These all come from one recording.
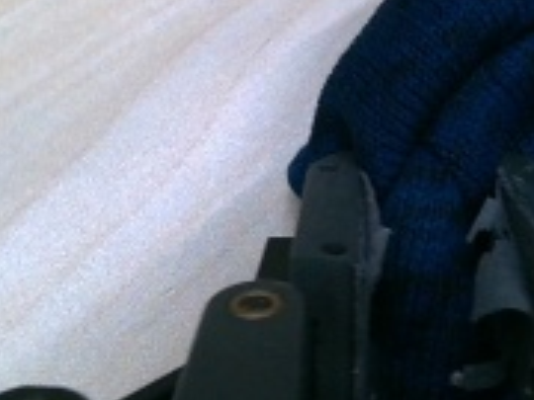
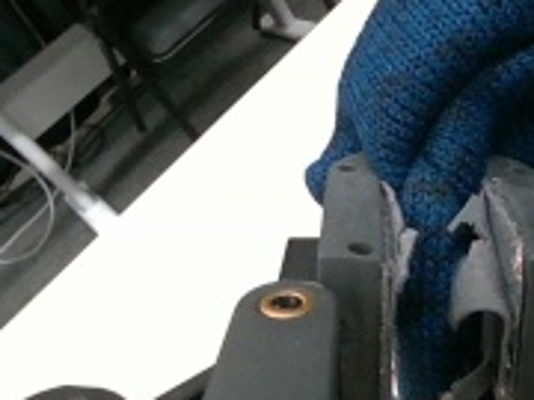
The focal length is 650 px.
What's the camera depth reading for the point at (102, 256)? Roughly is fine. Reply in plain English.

I'd say 45 cm.

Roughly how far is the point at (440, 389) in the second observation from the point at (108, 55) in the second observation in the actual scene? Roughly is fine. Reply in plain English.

Roughly 133 cm in a straight line.

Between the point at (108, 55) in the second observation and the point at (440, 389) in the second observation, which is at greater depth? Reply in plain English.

It would be the point at (108, 55) in the second observation.

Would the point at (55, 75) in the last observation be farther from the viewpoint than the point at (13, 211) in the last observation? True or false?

false

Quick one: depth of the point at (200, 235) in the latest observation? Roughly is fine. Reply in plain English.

Maybe 41 cm.

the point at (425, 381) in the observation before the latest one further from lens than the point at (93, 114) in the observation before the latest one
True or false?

false

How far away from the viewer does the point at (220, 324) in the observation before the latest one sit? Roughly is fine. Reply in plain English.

I'd estimate 7 cm.

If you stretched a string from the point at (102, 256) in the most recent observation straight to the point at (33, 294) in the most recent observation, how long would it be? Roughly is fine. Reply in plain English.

Just about 137 cm.

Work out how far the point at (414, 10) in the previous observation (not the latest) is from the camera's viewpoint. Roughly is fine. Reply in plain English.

Roughly 9 cm from the viewpoint.

